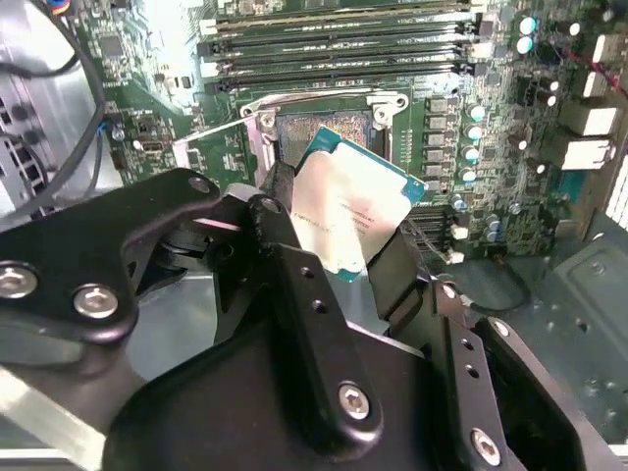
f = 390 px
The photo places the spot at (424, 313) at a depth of 112 mm.
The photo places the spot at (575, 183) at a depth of 248 mm.
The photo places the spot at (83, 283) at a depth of 62 mm.
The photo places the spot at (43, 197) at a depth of 206 mm.
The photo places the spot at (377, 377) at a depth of 79 mm.
